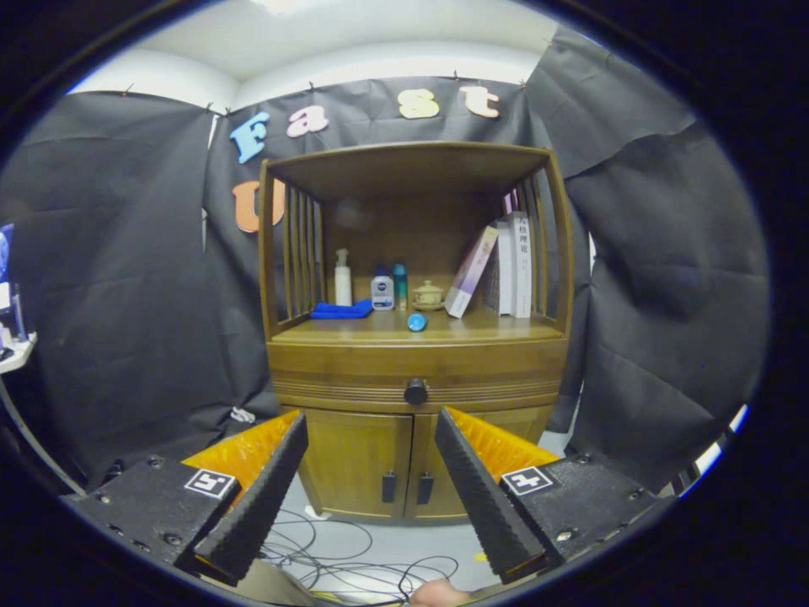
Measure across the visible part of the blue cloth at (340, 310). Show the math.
True span ≈ 14.9 cm
Edge pixels: (311, 312), (371, 308)
Span in pixels = √((371 - 311)² + (312 - 308)²) = 60 px
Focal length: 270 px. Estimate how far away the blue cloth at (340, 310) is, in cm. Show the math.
Depth = focal length · true span / span in pixels = 270 · 14.9 / 60 = 67.0 cm
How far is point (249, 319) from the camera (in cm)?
118.6
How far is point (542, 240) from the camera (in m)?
0.456
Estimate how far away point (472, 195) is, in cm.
66.3
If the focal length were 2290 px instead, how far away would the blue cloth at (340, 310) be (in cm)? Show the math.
Depth = focal length · true span / span in pixels = 2290 · 14.9 / 60 = 568.7 cm
